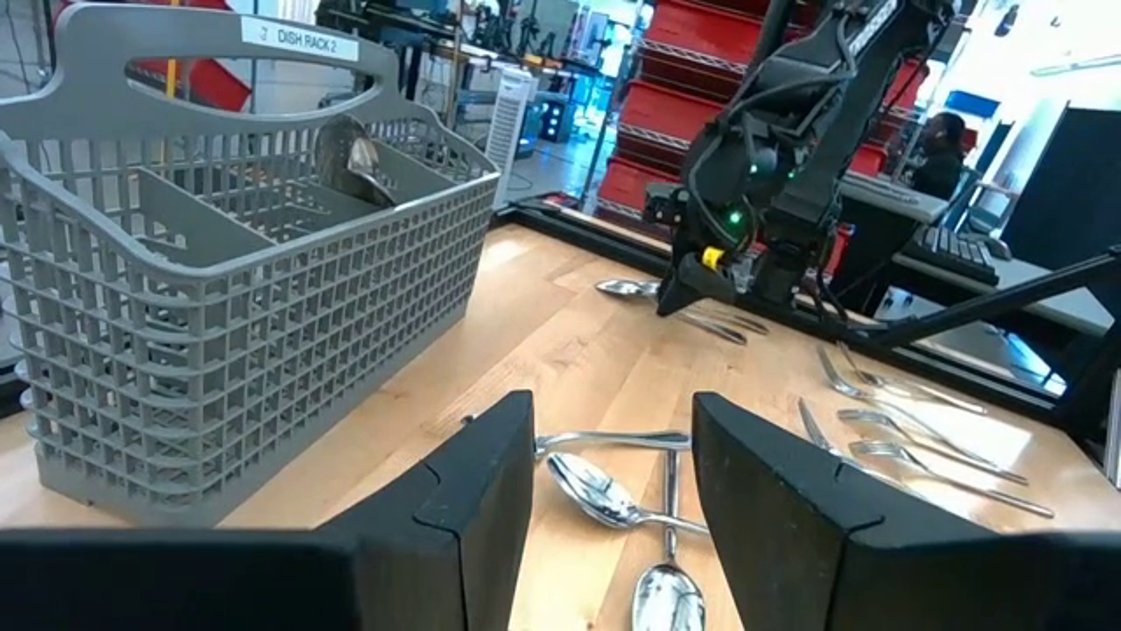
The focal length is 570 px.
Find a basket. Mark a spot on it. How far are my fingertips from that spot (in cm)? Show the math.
Where the fingertips would meet: at (617, 420), depth ≈ 11.0 cm
Basket: at (232, 298), depth ≈ 22.4 cm
Ahead = object depth − fingertip depth = 22.4 − 11.0 = 11.4 cm
Right of the fingertips ≈ -14.2 cm
Down from the fingertips ≈ -2.8 cm
Total distance = √(ahead² + right² + down²) = √(11.4² + (-14.2)² + (-2.8)²) = 18.4 cm
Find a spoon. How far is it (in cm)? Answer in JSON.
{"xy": [601, 496], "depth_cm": 33.2}
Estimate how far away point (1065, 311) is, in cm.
93.1
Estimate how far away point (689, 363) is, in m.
0.550
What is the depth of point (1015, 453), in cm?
56.4
